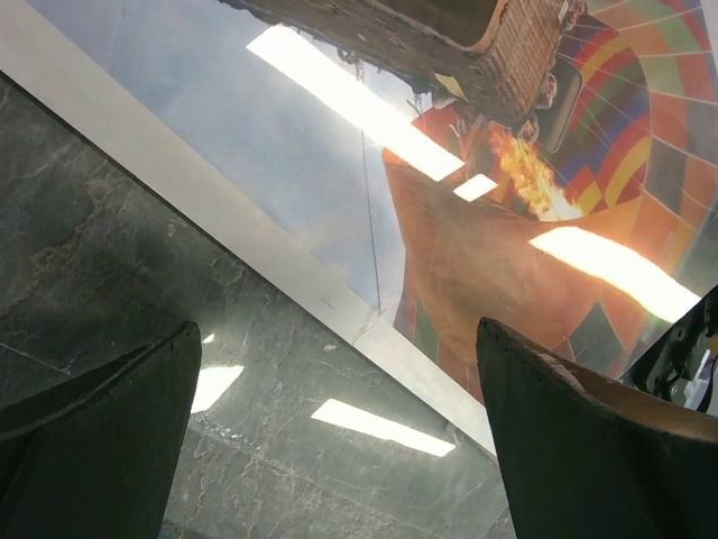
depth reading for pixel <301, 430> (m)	0.185
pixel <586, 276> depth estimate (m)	0.276
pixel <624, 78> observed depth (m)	0.261
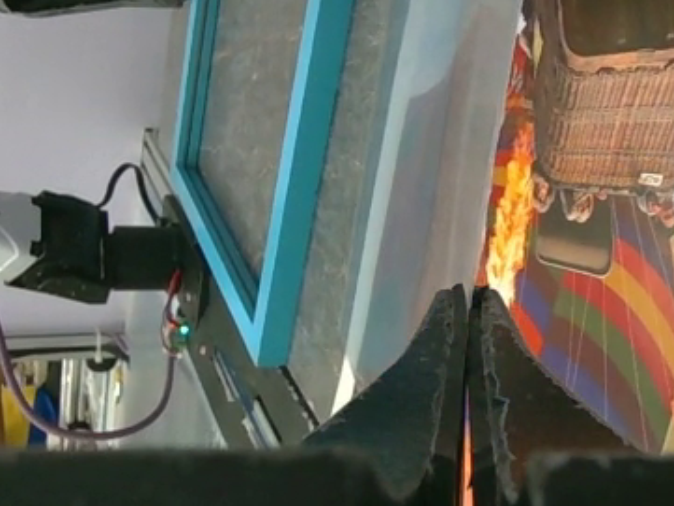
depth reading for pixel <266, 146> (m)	0.605
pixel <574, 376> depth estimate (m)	0.261
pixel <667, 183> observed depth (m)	0.222
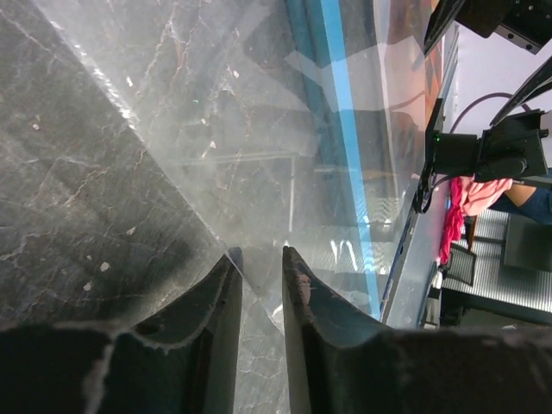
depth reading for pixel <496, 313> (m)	3.607
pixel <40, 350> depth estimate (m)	0.032
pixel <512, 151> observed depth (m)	0.492
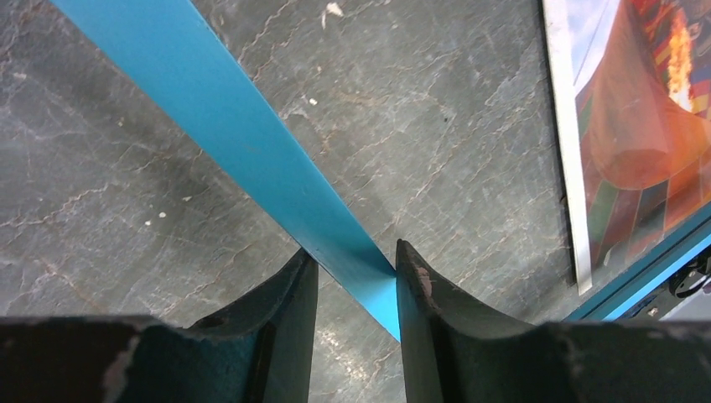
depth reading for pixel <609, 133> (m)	0.259
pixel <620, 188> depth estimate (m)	0.289
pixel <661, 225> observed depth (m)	0.336
